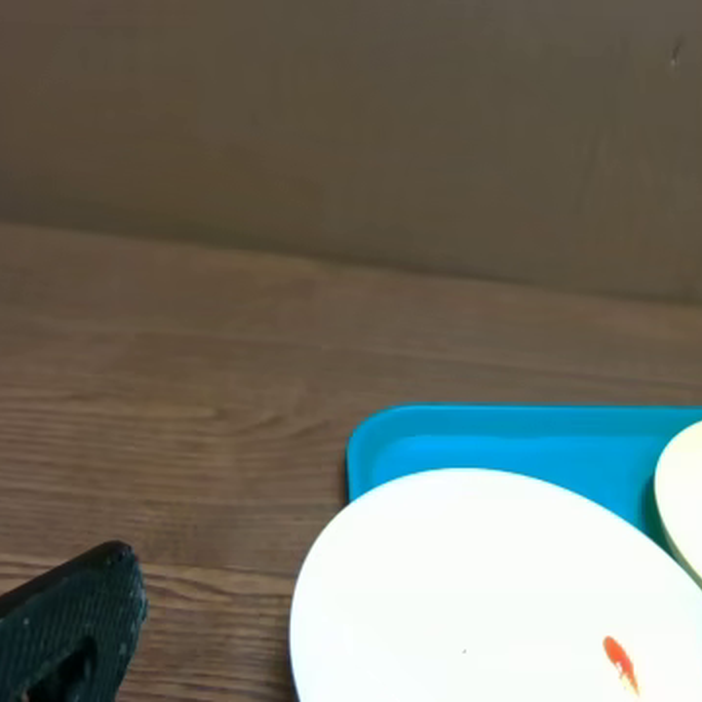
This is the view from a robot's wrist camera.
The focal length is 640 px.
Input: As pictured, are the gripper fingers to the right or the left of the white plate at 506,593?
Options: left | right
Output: left
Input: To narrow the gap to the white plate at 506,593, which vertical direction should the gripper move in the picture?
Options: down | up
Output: down
